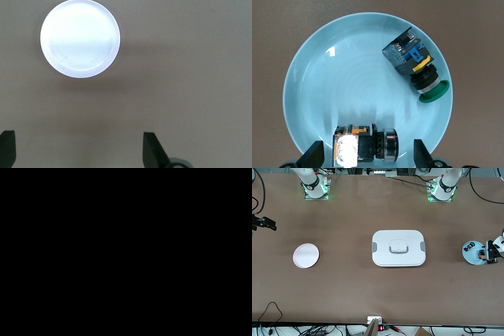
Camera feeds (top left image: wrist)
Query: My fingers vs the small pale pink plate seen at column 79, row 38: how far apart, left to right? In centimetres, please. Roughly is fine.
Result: 2 to the left
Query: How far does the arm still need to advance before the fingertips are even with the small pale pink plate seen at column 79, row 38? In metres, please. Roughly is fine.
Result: 0.36
